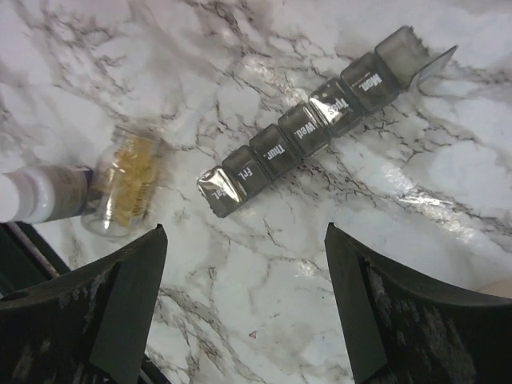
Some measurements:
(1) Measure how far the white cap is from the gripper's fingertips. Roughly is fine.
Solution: It measures 203 mm.
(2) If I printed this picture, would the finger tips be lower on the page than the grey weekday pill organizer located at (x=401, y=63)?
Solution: Yes.
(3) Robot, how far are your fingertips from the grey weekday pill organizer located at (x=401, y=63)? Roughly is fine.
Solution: I estimate 170 mm.
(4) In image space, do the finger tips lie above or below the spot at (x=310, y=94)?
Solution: In the shot, the finger tips are below the spot at (x=310, y=94).
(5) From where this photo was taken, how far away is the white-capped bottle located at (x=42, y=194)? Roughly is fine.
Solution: 255 mm.
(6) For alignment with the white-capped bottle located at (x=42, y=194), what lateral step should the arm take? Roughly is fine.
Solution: 171 mm left, approximately.
